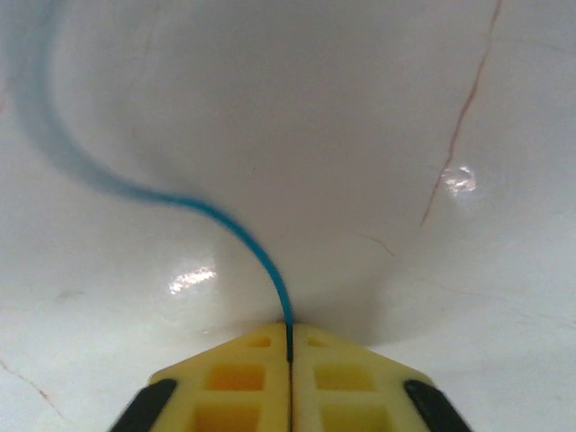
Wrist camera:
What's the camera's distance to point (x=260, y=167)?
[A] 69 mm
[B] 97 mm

A

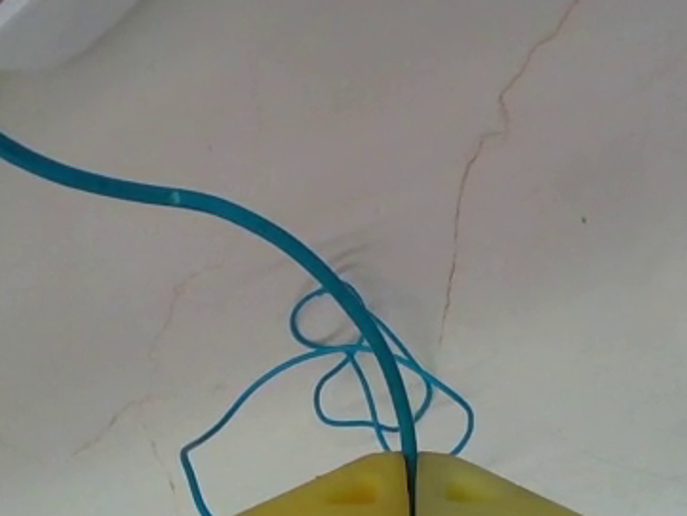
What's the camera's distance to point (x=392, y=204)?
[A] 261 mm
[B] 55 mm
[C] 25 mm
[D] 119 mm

A

